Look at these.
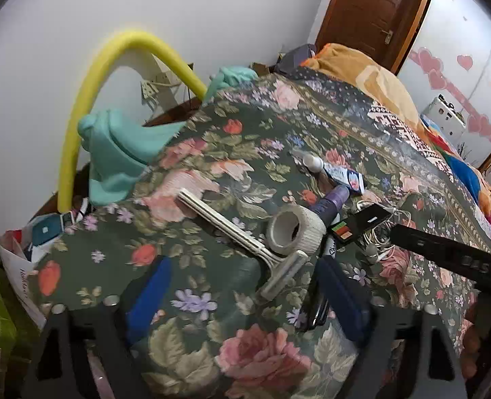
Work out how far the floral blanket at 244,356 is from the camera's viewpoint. 10.3 cm
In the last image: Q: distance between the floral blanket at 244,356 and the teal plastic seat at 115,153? 57.1 cm
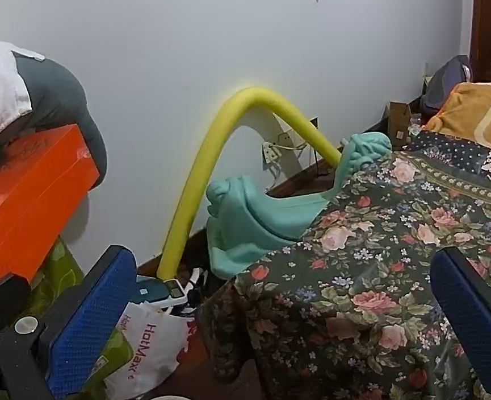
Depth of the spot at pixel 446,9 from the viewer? 195.4 cm
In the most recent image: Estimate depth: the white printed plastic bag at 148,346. 80.2 cm
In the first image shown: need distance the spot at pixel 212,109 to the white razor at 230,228 17.9 cm
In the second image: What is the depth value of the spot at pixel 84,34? 71.4 cm
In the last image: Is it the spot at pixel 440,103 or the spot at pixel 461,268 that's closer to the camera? the spot at pixel 461,268
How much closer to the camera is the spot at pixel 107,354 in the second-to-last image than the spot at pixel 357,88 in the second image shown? 150.2 cm
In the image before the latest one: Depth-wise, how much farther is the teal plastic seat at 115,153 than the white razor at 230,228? 33.3 cm
